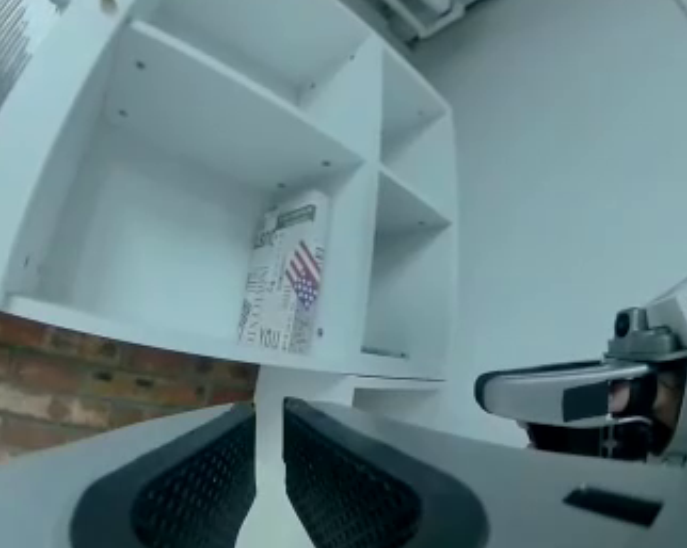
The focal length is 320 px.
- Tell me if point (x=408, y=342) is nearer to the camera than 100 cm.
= Yes.
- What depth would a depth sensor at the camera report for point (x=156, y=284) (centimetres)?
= 46.3
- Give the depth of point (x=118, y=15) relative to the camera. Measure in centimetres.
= 20.9
